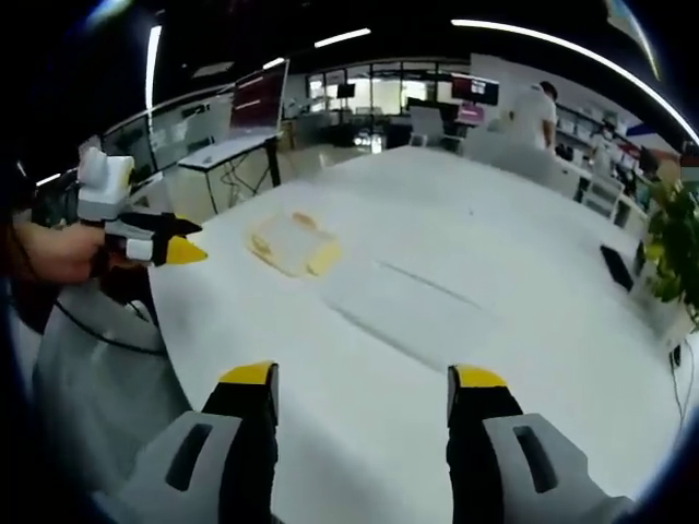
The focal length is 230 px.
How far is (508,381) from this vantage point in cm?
18.8

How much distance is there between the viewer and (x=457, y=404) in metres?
0.074

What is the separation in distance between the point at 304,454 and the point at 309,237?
33.2 cm

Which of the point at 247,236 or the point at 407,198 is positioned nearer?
the point at 247,236

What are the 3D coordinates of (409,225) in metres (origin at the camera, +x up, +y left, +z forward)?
(0.075, -0.094, 0.425)

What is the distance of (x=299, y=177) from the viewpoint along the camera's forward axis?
670 millimetres

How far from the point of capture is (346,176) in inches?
25.74

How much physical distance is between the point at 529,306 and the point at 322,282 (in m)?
0.299

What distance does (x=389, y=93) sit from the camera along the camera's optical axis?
403.2 centimetres

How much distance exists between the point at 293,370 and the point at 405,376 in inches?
4.49

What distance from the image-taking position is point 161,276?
328 mm

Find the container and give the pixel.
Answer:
(292, 242)

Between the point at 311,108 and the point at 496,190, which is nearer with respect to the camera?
the point at 496,190

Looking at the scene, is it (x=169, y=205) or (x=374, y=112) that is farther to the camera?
(x=374, y=112)

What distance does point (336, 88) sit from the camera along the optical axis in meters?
3.841

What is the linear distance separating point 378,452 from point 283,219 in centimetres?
43.4

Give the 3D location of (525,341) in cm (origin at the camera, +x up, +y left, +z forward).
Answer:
(-9.4, -20.7, 22.2)

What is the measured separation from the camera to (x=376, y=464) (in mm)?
141
